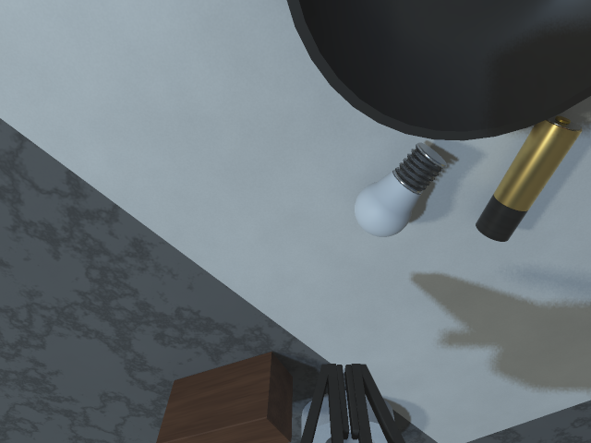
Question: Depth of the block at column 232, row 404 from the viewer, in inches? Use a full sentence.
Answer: From the viewpoint of this photo, the block at column 232, row 404 is 8.5 in away.

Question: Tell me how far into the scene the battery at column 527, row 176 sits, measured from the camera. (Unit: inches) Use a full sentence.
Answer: The z-distance from the camera to the battery at column 527, row 176 is 5.8 in.

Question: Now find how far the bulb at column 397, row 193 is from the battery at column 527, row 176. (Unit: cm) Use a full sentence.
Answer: distance from the battery at column 527, row 176 to the bulb at column 397, row 193 is roughly 4.9 cm

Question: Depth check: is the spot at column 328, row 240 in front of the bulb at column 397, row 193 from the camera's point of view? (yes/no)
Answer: No.

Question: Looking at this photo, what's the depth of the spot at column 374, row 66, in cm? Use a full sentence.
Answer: The depth of the spot at column 374, row 66 is 12.4 cm.

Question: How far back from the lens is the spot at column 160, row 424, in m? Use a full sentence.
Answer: The distance from the camera to the spot at column 160, row 424 is 0.283 m.

